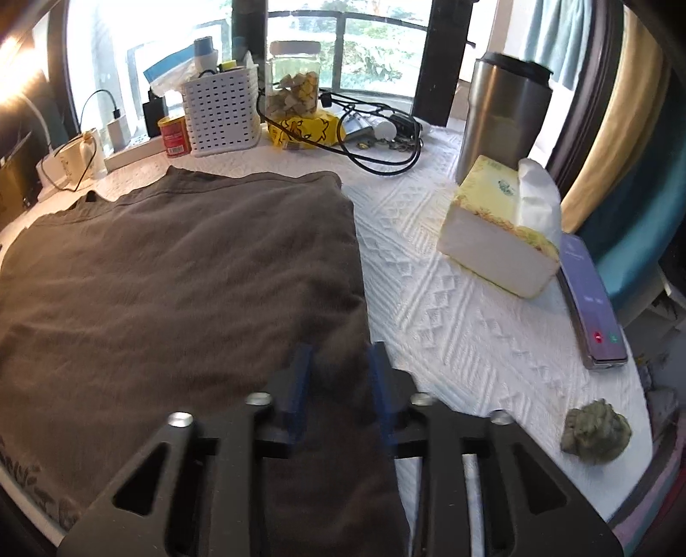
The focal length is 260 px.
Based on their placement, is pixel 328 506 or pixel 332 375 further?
pixel 332 375

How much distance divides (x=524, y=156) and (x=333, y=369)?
0.271 metres

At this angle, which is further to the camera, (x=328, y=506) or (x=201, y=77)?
(x=201, y=77)

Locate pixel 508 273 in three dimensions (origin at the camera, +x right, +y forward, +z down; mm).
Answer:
(123, 165, -6)

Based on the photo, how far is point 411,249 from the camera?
7.88 inches

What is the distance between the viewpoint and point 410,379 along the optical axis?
0.296 feet

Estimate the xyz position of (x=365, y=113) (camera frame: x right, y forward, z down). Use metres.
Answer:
(0.040, 0.345, -0.255)

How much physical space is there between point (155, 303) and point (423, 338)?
17.5cm

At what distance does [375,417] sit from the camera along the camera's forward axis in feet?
0.386

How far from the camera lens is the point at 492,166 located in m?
0.201

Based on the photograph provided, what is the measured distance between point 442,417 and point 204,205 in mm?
224

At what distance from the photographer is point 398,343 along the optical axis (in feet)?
0.495

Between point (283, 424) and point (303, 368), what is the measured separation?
0.029 meters

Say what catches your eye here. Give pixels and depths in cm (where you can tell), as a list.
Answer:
- tissue box (502, 231): 14.9 cm
- steel flask (502, 115): 18.4 cm
- phone (592, 300)
- white basket (221, 113): 26.5 cm

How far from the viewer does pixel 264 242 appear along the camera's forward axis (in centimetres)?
17.5

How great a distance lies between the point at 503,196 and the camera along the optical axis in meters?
0.167

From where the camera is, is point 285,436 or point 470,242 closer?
point 285,436

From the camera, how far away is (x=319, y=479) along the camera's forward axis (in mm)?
94
